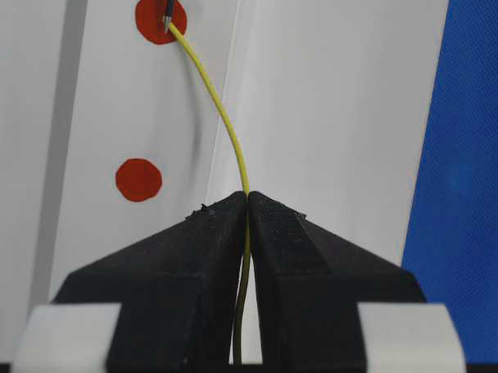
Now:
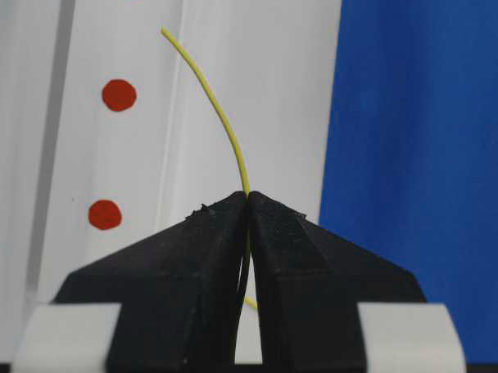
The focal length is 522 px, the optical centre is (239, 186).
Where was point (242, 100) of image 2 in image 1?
[299, 177]
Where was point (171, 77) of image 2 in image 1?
[209, 155]
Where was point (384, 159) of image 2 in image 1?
[475, 255]
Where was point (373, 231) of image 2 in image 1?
hidden
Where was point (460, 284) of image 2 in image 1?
out of view
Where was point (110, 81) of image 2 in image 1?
[128, 160]
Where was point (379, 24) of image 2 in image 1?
[486, 79]
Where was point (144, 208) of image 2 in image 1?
hidden
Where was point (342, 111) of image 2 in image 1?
[427, 192]
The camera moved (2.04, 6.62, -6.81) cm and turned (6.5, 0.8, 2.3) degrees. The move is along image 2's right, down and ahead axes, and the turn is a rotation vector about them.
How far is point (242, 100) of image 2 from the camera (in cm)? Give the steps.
Same point in image 1: (299, 177)
Lens distortion: small
With the camera's turn undone = (299, 177) rotated by (-6.5, -0.8, -2.3) degrees = (293, 234)
Disparity in y = 234 - 100 = 134 px
Pixels from centre = 234 - 186 = 48 px
Depth = (focal length * move down - pixels from centre * move ahead) / disparity = (522 * 6.62 - 48 * (-6.81)) / 134 = (3455.64 - (-326.88)) / 134 = 3782.52 / 134 = 28.2 cm
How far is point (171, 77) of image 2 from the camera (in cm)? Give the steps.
Same point in image 1: (209, 155)
Lens distortion: small
With the camera's turn undone = (209, 155) rotated by (-6.5, -0.8, -2.3) degrees = (202, 216)
Disparity in y = 216 - 77 = 139 px
Pixels from centre = 216 - 186 = 30 px
Depth = (focal length * move down - pixels from centre * move ahead) / disparity = (522 * 6.62 - 30 * (-6.81)) / 139 = (3455.64 - (-204.3)) / 139 = 3659.94 / 139 = 26.3 cm
